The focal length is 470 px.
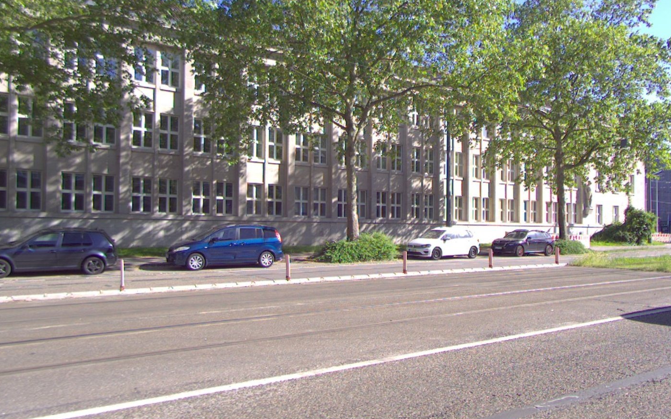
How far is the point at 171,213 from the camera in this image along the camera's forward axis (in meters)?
27.4

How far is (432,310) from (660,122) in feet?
87.3

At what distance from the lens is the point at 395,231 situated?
35.4 m

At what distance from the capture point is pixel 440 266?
17978 millimetres

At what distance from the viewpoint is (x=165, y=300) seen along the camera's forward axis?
9.86 metres

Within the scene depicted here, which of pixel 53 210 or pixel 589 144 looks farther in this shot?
pixel 589 144

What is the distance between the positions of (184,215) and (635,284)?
22444mm

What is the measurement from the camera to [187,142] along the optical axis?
2760cm

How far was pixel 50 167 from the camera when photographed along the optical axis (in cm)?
2411

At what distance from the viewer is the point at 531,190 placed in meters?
44.4

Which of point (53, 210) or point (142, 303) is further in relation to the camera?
point (53, 210)

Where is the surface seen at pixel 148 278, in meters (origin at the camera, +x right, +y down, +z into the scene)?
(-5.76, 2.04, 14.77)

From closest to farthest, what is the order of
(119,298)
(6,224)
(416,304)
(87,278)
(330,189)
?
(416,304)
(119,298)
(87,278)
(6,224)
(330,189)

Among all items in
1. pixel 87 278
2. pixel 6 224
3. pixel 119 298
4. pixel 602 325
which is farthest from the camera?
pixel 6 224

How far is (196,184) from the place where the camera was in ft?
107

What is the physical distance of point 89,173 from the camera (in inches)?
1003

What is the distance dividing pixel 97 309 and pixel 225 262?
9.19 m

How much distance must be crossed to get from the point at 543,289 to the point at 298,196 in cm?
2193

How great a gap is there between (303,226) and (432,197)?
474 inches

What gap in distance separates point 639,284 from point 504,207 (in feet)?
101

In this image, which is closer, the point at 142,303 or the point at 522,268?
the point at 142,303

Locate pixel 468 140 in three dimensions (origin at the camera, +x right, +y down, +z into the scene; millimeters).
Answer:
(11198, -5554, 39675)

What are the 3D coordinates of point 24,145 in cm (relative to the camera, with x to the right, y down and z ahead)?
(-1530, -302, 2388)
